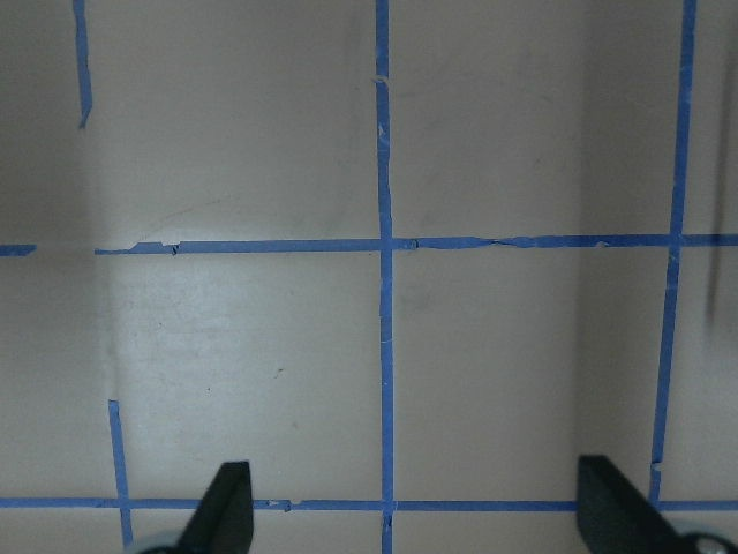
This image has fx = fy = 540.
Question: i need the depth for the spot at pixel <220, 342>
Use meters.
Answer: 0.471 m.

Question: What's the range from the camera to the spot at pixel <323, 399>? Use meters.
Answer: 0.476 m.

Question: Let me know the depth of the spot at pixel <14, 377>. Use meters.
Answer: 0.483 m.

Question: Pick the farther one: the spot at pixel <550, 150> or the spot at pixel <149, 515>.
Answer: The spot at pixel <149, 515>.

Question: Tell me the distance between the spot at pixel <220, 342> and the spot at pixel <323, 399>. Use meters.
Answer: 0.104 m.

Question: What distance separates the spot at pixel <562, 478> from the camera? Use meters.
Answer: 0.480 m.

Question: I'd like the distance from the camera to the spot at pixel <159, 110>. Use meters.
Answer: 0.439 m.

